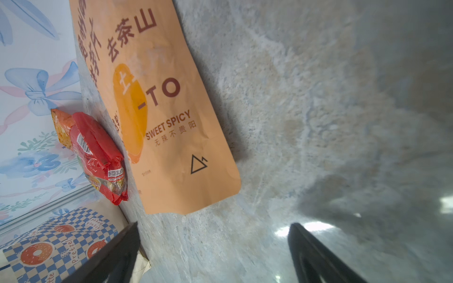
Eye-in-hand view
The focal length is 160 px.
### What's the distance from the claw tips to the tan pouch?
11.4 cm

